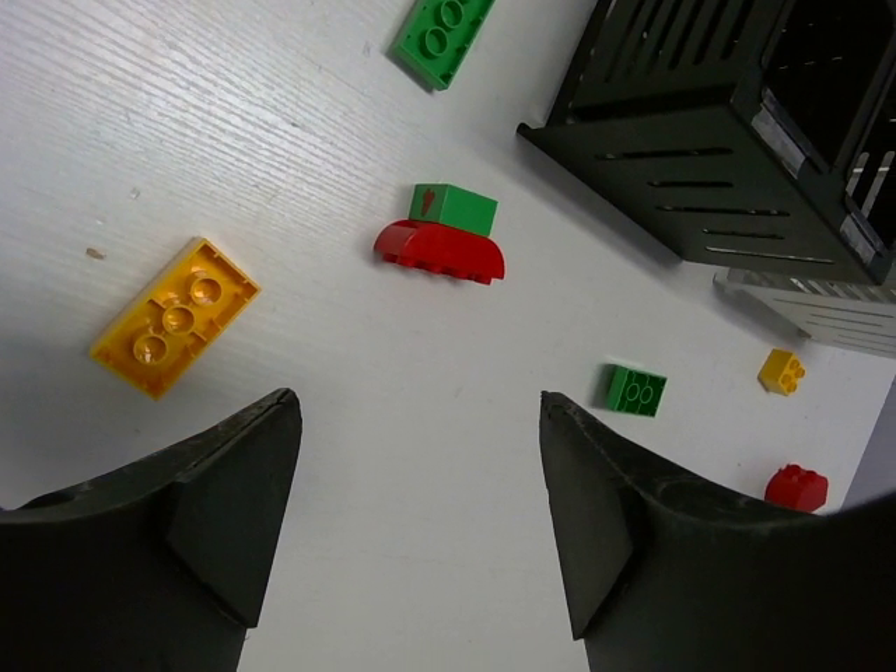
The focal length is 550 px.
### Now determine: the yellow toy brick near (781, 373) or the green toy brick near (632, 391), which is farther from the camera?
the yellow toy brick

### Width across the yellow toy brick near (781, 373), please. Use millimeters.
35 millimeters

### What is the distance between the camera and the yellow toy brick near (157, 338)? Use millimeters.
224 millimeters

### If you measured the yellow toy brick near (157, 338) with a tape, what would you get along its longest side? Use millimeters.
63 millimeters

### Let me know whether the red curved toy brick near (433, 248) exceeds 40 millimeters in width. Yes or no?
no

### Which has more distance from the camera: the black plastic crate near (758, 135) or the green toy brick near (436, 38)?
the green toy brick

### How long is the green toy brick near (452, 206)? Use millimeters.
42 millimeters

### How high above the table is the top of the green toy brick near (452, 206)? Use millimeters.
32 millimeters

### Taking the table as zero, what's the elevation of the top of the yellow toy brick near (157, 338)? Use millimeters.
23 millimeters

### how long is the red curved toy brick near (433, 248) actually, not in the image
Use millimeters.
67 millimeters

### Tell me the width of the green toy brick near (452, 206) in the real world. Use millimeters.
19 millimeters

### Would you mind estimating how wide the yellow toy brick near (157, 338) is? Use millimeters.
33 millimeters

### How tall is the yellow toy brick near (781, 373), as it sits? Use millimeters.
23 millimeters

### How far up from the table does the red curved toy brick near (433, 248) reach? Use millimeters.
32 millimeters

